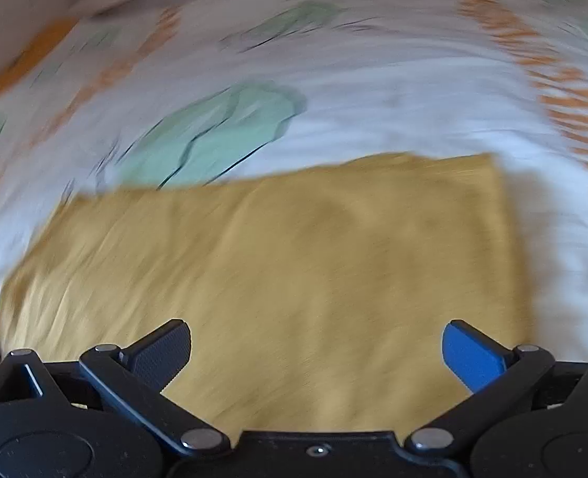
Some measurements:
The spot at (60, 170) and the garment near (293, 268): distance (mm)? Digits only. 403
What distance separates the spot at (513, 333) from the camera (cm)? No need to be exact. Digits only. 15
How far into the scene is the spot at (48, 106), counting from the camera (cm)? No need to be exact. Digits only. 68
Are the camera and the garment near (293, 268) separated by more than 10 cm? Yep.
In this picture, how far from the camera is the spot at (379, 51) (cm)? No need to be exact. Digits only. 49
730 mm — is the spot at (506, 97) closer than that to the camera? Yep.
